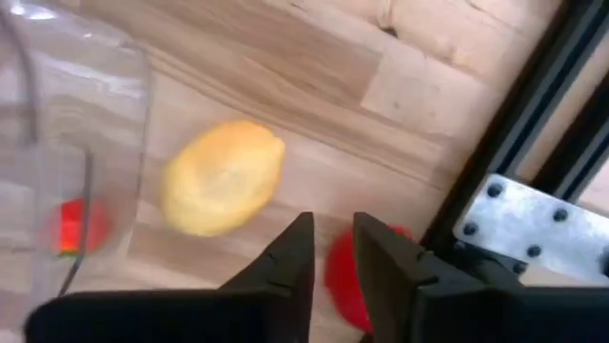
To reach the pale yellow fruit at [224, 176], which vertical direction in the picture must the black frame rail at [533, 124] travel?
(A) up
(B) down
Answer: B
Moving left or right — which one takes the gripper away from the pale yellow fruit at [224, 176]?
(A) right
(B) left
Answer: A
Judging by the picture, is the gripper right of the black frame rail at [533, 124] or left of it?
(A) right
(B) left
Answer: B
